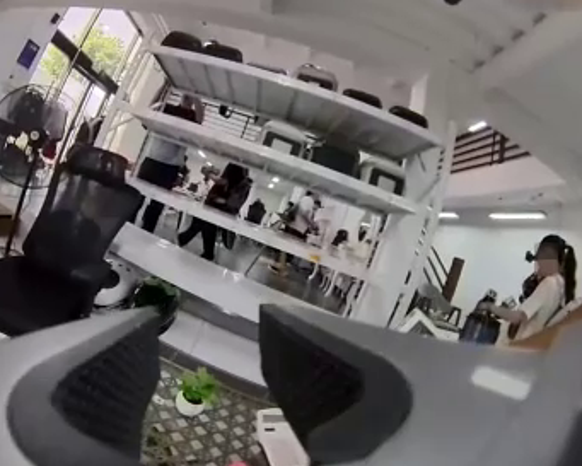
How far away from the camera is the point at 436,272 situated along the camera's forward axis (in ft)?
16.563

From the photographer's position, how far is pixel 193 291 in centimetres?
127.7

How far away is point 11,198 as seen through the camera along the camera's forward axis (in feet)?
5.664

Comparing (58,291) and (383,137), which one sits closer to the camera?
(58,291)

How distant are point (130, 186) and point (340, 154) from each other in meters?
1.211

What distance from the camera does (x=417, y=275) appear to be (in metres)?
1.463

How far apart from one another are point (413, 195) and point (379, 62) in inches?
46.19

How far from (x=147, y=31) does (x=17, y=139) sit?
185.23 inches

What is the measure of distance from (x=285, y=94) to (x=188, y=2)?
4.597 feet

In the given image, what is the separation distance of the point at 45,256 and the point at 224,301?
96.2cm

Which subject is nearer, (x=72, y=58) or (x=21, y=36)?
(x=21, y=36)

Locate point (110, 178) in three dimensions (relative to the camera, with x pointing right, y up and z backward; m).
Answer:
(-0.890, 0.254, -1.042)

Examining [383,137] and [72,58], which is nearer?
[383,137]

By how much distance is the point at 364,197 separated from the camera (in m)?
1.613

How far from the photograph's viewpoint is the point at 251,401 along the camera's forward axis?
66.1 cm

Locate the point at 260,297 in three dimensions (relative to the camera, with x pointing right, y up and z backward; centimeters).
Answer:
(-18.3, -41.7, -165.8)

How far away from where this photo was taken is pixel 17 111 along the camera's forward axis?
2194mm

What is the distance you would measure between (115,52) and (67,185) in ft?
19.796

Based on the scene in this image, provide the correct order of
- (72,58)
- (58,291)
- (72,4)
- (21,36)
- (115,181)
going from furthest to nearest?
(72,58) → (21,36) → (72,4) → (115,181) → (58,291)

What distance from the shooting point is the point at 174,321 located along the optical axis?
1.644 metres

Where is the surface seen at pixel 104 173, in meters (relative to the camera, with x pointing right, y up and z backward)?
(-0.919, 0.281, -1.030)

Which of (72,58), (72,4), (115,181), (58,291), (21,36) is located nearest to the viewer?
(58,291)

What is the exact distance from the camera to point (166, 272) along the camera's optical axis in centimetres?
129.5
